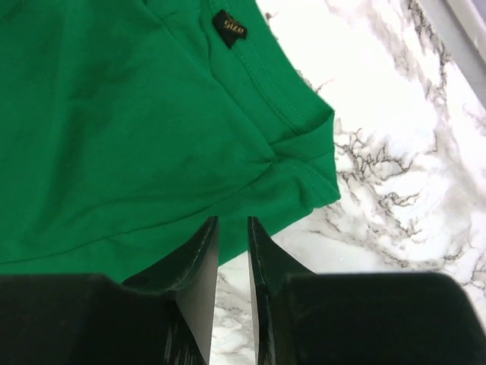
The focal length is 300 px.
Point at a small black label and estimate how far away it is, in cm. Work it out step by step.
Location: (230, 30)
Edge pixels: (218, 34), (237, 21)
Apparent size = √((237 − 218)² + (34 − 21)²) = 23 px
Actual size ≈ 1.2 cm
Depth = focal length × actual size / apparent size = 300 × 1.2 / 23 = 15.7 cm
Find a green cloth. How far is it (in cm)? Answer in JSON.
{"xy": [144, 128], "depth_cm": 16.3}
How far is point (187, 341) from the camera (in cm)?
8.0
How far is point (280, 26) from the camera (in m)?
0.174
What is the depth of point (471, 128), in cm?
22.7
